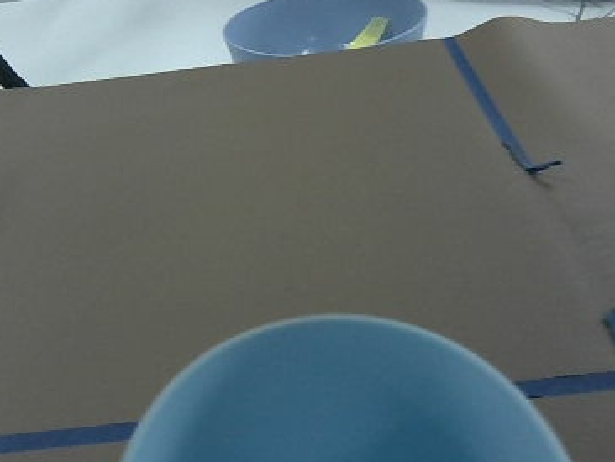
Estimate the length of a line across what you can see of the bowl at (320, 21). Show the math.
Real size ≈ 19.7 cm
Edges: (223, 32), (425, 8)
Size in the image = √((425 - 223)² + (32 - 8)²) = 203 px
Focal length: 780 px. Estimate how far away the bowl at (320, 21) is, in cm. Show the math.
Distance = focal length · real size / size in the image = 780 · 19.7 / 203 = 75.7 cm
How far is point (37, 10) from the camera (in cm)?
124.6
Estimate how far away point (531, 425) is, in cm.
18.6
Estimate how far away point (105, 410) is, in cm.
33.5
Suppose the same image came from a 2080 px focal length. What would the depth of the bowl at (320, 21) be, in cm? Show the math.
Distance = focal length · real size / size in the image = 2080 · 19.7 / 203 = 201.9 cm
